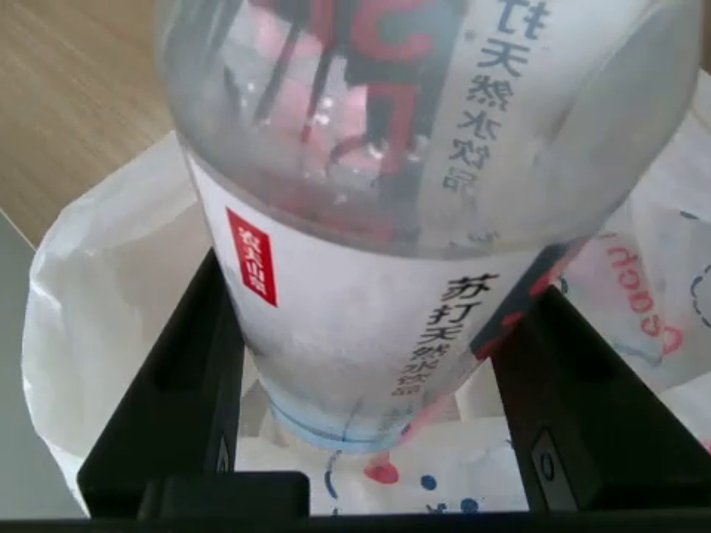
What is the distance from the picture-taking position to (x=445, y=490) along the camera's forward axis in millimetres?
168

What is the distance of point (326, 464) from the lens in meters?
0.168

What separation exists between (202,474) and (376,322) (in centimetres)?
3.0

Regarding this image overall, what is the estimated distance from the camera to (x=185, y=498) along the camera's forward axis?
0.059 metres

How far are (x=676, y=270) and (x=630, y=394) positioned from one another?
182 mm

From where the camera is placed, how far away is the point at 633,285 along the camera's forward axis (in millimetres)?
246

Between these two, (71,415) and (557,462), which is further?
(71,415)

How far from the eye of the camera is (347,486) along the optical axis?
0.161 meters

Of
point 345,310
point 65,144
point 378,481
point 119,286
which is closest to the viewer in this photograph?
point 345,310

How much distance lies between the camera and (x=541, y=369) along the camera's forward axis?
0.290 ft

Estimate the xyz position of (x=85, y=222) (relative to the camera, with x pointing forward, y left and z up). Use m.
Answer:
(0.198, 0.116, 0.019)

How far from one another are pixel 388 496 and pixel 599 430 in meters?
0.106

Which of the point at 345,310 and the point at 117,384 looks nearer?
the point at 345,310

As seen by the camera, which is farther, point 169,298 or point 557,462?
point 169,298

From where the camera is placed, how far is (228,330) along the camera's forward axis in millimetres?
93

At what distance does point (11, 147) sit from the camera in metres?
0.347

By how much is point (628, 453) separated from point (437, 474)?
111 mm

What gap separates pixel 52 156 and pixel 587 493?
1.269ft

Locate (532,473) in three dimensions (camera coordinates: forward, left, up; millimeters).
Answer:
(92, -32, -38)

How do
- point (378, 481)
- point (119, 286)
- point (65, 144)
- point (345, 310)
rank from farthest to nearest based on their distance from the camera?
point (65, 144) > point (119, 286) > point (378, 481) > point (345, 310)

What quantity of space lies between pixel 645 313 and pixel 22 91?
46.1 centimetres

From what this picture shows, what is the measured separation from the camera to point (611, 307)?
0.807 ft

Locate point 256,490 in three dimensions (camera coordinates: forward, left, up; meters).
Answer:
(0.061, 0.013, -0.029)
